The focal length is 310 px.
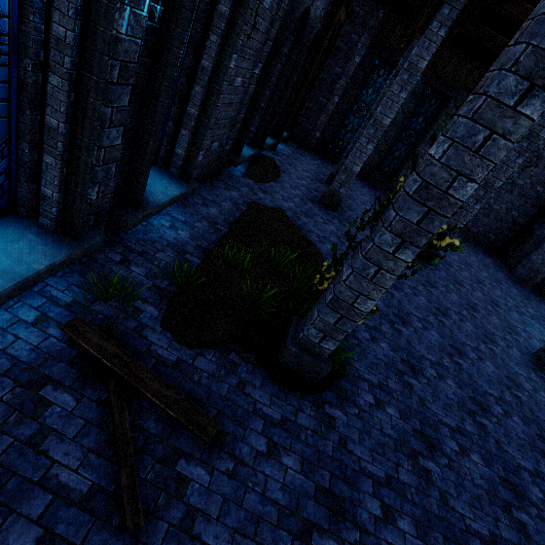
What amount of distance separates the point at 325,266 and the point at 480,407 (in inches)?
181

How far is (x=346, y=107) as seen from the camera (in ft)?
54.0

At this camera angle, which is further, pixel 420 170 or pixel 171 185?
pixel 171 185

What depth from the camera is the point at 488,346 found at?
328 inches

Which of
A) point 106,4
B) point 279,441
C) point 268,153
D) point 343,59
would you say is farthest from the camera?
point 343,59

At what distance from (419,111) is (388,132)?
1745 millimetres

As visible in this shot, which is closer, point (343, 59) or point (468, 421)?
point (468, 421)

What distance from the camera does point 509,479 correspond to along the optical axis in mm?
5016

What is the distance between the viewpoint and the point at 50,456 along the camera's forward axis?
267 cm

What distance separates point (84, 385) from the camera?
3205mm

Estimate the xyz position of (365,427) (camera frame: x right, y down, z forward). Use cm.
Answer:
(130, 216, 448)

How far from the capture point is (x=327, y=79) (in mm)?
15938

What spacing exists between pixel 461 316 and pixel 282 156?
9.65 metres

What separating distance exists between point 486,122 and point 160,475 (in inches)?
169

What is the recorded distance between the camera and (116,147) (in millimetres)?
3851

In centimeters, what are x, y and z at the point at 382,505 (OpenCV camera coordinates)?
(127, 269, 374)

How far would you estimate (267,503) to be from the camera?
319cm

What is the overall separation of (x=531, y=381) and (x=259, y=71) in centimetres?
1014

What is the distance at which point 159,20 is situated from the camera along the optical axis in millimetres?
3457

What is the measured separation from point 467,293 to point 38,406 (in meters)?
12.0

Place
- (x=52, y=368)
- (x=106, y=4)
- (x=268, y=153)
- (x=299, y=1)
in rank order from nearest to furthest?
(x=106, y=4)
(x=52, y=368)
(x=299, y=1)
(x=268, y=153)

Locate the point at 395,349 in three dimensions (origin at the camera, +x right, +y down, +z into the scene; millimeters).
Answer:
(2433, 1516, 6292)

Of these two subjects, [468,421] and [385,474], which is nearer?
[385,474]
